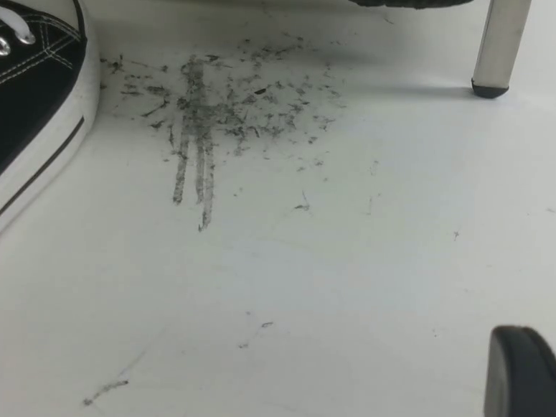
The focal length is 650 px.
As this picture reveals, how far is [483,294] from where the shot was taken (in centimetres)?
27.7

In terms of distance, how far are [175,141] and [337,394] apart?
0.171 meters

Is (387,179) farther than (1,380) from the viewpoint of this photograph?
Yes

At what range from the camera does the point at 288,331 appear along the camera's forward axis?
0.263 metres

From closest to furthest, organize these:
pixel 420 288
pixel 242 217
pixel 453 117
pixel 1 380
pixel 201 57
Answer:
1. pixel 1 380
2. pixel 420 288
3. pixel 242 217
4. pixel 453 117
5. pixel 201 57

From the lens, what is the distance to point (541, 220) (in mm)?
311

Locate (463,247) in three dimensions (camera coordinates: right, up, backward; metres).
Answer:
(0.086, -0.018, -0.296)

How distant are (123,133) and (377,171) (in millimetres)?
138

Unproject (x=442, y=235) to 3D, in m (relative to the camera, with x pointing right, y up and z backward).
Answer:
(0.078, -0.013, -0.303)

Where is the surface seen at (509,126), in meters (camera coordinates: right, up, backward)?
(0.132, 0.047, -0.366)

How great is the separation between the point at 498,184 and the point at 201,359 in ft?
0.582

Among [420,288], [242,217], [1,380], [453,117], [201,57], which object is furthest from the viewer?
[201,57]

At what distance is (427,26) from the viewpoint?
452mm

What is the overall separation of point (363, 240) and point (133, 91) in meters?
0.171

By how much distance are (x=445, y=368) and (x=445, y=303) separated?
33 mm

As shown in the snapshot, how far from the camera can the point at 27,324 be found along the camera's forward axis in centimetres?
26.6

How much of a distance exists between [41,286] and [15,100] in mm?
88

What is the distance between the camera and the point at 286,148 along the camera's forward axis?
0.349 metres

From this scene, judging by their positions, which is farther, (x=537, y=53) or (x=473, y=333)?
(x=537, y=53)

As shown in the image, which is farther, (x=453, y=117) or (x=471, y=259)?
(x=453, y=117)

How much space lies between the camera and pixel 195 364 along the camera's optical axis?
0.824 feet

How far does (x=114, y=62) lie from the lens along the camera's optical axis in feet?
1.341

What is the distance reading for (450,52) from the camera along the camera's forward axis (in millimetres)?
427
